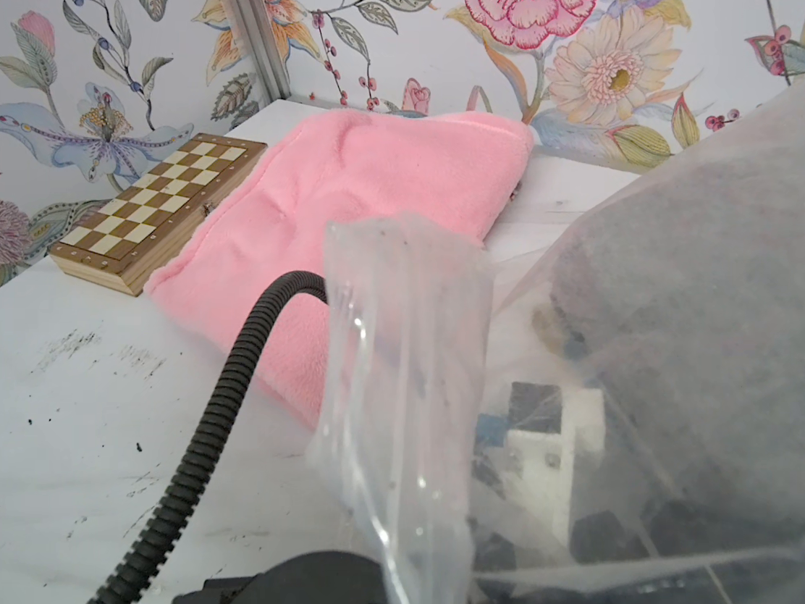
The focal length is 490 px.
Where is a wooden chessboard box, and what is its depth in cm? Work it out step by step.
Location: (135, 234)
Edges: (84, 278), (252, 141)
Size in the image = √((252 − 84)² + (278 − 141)²) = 217 px
Real size ≈ 24.3 cm
Depth = focal length × real size ÷ size in the image = 490 × 24.3 ÷ 217 = 54.9 cm
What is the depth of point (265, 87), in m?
0.815
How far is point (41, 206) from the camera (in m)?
0.613
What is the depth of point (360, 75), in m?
0.711
